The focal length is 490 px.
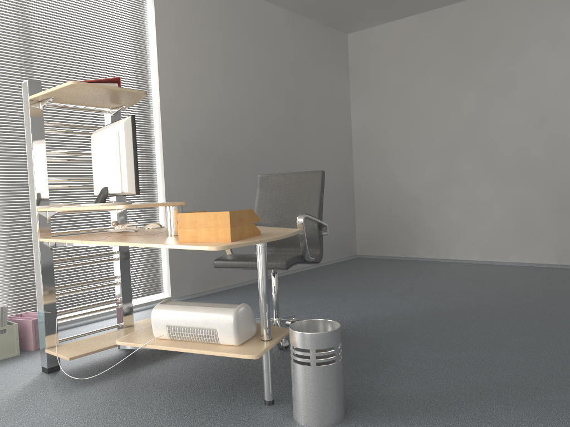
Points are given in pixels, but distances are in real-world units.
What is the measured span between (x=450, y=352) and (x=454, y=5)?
14.6ft

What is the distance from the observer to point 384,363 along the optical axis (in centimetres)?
256

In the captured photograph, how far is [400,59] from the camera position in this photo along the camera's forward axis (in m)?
6.13

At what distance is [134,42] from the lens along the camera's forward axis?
4142 mm

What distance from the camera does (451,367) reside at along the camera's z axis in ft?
8.05

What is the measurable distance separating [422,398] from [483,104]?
429 centimetres

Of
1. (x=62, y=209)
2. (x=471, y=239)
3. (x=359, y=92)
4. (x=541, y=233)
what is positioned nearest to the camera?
(x=62, y=209)

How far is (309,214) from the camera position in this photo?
2.90m

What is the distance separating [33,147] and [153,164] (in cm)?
169

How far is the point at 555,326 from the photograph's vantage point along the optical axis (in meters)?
3.07

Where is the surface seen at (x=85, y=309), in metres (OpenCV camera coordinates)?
(-1.56, 0.75, 3.86)

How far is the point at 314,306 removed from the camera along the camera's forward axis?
154 inches

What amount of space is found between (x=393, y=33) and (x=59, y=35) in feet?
13.3

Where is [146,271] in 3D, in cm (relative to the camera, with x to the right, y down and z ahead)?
(-118, 50, 420)

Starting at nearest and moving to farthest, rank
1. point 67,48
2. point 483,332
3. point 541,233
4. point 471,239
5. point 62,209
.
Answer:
point 62,209 → point 483,332 → point 67,48 → point 541,233 → point 471,239

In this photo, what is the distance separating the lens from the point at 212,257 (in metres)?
4.69

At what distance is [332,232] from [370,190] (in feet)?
2.61

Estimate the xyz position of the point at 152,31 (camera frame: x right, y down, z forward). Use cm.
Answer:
(-114, -157, 425)

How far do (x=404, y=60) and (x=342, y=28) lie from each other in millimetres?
920

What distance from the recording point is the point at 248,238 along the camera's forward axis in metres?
1.97

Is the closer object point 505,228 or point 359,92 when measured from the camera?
point 505,228

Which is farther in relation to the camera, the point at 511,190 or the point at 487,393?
the point at 511,190

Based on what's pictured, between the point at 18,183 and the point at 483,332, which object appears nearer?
the point at 483,332
